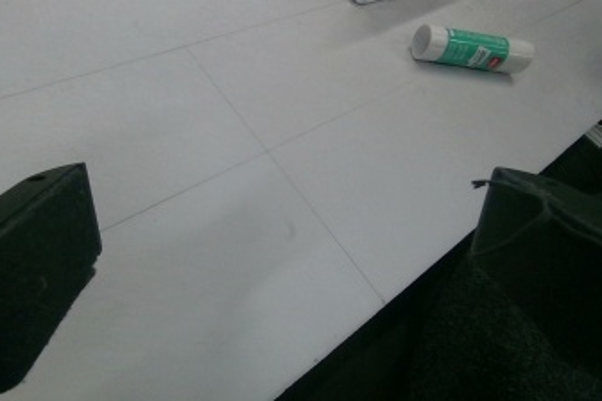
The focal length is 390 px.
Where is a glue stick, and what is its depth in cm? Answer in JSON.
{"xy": [454, 47], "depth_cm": 29.0}
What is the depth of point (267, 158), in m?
0.226
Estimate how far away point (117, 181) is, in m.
0.196
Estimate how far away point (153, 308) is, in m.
0.173
